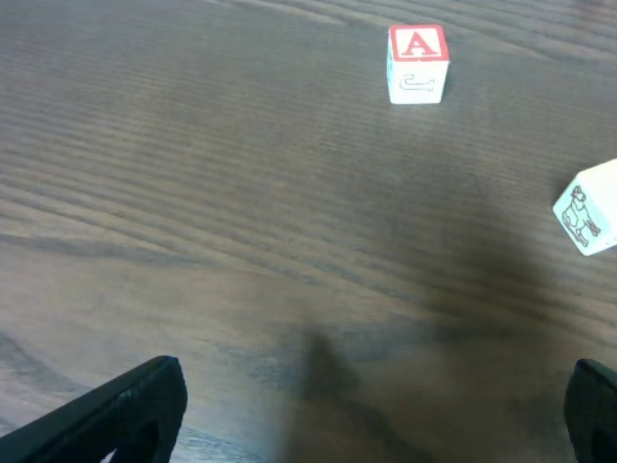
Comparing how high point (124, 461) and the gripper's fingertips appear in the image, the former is lower.
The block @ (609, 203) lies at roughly 17.8 cm from the camera.
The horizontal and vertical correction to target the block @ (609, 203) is 10.2 cm right and 0.5 cm up.
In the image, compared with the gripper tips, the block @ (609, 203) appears higher.
